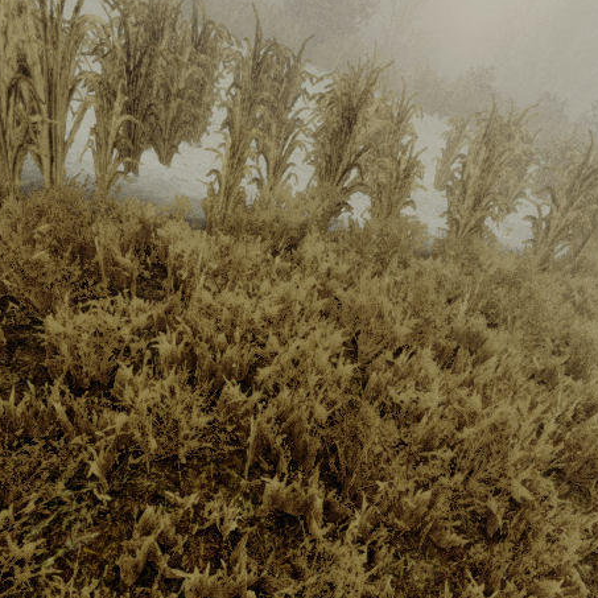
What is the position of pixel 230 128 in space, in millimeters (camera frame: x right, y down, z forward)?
(-956, -2454, 6323)

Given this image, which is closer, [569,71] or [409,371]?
[409,371]

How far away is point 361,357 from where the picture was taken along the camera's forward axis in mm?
3336

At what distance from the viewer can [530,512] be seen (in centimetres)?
223

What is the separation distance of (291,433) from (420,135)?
14737 millimetres

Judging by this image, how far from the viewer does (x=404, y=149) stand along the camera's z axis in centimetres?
517

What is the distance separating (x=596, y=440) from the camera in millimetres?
2714

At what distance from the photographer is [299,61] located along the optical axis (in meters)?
7.64

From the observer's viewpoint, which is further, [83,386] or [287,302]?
[287,302]

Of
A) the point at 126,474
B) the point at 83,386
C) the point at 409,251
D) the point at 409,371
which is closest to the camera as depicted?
the point at 126,474

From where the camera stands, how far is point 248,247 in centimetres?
373

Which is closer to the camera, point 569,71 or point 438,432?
point 438,432

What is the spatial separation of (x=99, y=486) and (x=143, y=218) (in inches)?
94.9

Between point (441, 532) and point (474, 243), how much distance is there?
12.3 feet

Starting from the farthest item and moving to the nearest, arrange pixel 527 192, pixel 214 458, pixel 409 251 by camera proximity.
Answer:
pixel 527 192 > pixel 409 251 > pixel 214 458

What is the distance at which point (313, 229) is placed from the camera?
180 inches

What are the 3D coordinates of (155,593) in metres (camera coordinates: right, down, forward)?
(-0.56, 1.17, 1.70)

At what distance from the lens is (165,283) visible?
3.39 meters

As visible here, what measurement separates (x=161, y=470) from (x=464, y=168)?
6516mm

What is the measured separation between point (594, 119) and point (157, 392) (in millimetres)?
27365

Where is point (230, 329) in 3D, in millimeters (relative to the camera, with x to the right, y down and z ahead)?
(-449, 211, 2915)

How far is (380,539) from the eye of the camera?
2.02m

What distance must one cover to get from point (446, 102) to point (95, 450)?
817 inches
